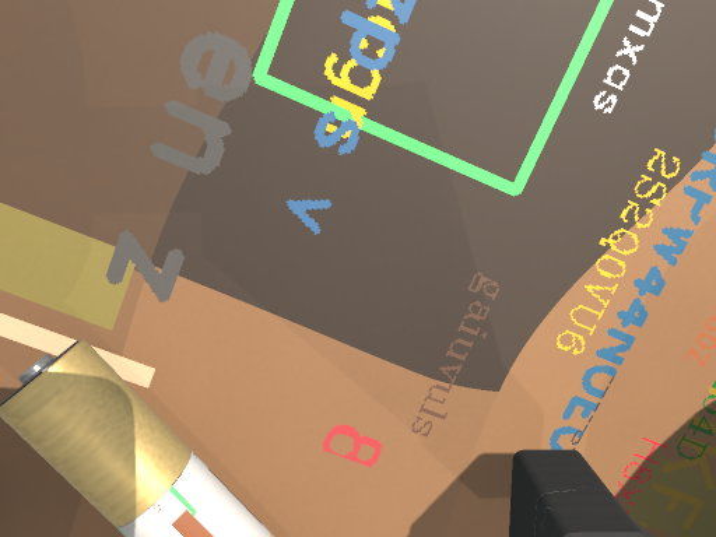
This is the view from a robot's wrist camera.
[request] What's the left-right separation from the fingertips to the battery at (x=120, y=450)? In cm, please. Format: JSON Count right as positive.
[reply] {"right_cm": -1.6}
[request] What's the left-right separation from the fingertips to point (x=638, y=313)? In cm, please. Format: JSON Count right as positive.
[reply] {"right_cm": 6.0}
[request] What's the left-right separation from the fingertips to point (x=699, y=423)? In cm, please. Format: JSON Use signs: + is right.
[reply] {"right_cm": 7.3}
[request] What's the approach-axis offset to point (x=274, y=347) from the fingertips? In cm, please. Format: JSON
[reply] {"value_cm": 0.5}
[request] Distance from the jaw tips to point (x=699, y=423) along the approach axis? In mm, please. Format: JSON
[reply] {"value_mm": 8}
